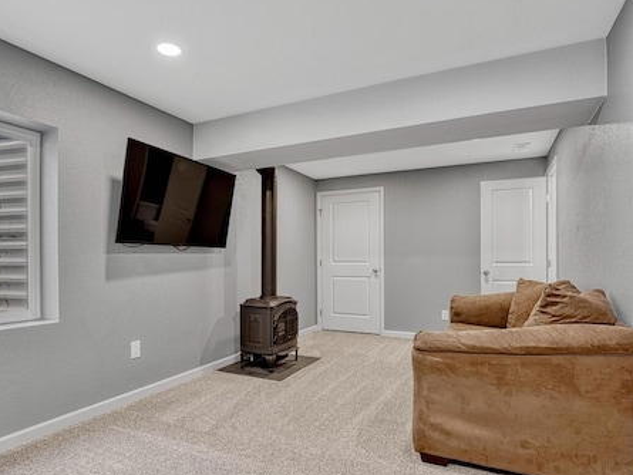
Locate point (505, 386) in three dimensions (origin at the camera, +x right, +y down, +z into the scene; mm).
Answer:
(909, 719, 1933)

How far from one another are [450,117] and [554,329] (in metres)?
1.47

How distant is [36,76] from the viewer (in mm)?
2475

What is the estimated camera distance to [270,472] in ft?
6.63

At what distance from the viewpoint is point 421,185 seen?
5507mm

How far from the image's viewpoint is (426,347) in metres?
2.09

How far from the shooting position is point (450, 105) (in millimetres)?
2702

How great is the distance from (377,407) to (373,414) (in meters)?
0.14

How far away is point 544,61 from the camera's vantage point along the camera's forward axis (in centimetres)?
249

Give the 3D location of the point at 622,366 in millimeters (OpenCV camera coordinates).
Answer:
(1301, 551, 1726)

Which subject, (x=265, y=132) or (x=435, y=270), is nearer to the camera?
(x=265, y=132)

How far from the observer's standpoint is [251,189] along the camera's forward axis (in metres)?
4.58

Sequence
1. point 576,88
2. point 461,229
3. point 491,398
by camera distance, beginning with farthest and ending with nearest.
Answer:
point 461,229 > point 576,88 > point 491,398

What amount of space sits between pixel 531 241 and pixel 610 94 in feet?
9.07

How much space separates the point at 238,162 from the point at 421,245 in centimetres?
288

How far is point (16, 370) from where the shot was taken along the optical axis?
2307mm

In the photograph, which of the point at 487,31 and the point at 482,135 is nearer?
the point at 487,31

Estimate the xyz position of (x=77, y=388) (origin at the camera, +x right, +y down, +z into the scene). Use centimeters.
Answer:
(-163, 103, 265)

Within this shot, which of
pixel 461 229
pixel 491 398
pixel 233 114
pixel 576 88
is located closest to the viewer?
pixel 491 398

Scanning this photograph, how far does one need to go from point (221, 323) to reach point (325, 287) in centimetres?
231

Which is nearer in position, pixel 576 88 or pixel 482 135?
pixel 576 88

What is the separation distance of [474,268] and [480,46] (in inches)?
131

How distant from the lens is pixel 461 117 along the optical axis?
267 centimetres
